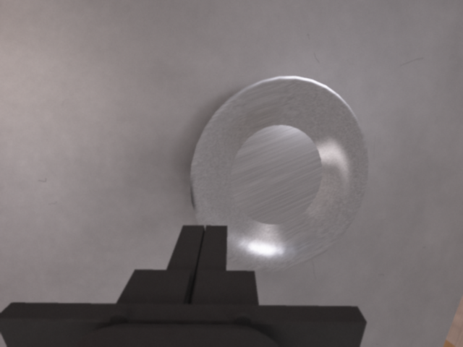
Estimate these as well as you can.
What depth would a depth sensor at the camera report for the plate at <280, 172>? Reply in plain English. Its depth is about 18.0 cm.
Give me the range from the camera to pixel <100, 278>. Reply in plain English. 15.9 cm from the camera.
Could you check if pixel <403, 98> is closer to the camera than 11 cm? Return a boolean. false
How far is the plate at <280, 172> from pixel <177, 230>? Reply in plain English. Somewhere around 9.2 cm.
Is pixel <439, 269> located more distant from the camera compared to pixel <338, 56>? Return a boolean. true
In this image, is pixel <177, 230> over 26 cm away from the camera? Return a boolean. false
Checking: how far is pixel <424, 142> from my camera right now? Reply in plain English. It's about 22.4 cm away.
Find the depth of pixel <10, 204>. Reply in plain English. About 13.7 cm from the camera.
